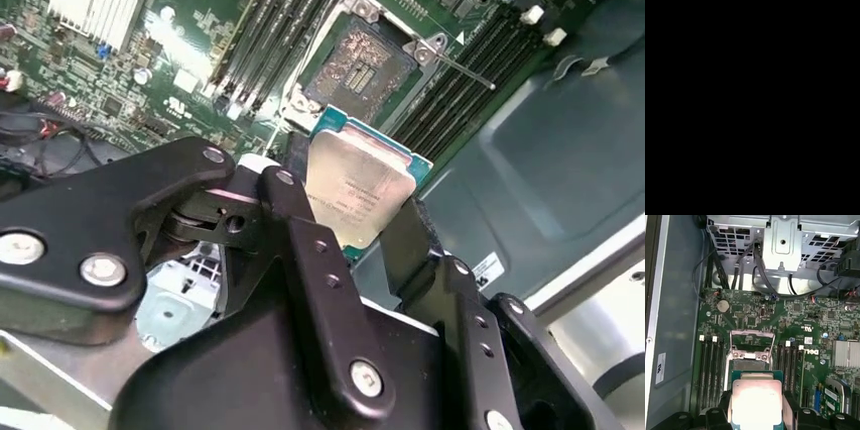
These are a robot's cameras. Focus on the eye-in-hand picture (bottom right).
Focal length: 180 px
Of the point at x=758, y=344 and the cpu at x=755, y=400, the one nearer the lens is the cpu at x=755, y=400.
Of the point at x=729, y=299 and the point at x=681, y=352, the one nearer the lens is the point at x=681, y=352.
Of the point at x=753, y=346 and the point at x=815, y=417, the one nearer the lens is the point at x=815, y=417.
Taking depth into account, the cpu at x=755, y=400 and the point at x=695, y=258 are 215 millimetres apart.
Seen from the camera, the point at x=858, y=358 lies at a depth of 285 millimetres.
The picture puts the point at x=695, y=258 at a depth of 261 millimetres.
